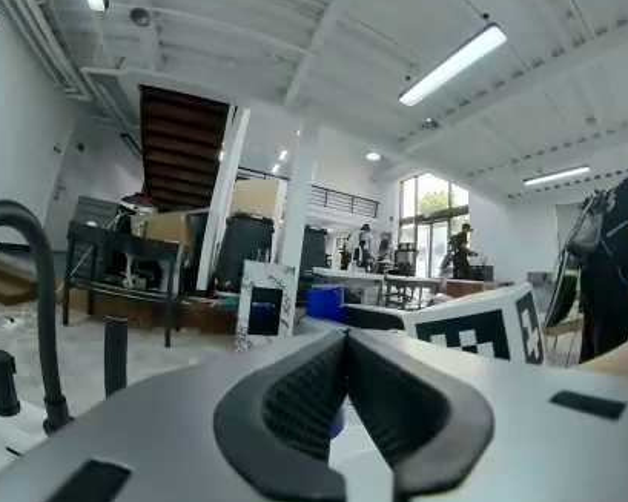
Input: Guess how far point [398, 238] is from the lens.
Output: approx. 5.53 metres
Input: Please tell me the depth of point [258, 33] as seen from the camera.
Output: approx. 1.44 metres
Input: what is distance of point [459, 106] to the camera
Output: approx. 2.11 metres
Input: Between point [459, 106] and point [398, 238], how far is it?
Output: approx. 3.73 metres
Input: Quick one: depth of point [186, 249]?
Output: approx. 2.27 metres
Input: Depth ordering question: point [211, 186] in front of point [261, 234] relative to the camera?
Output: no
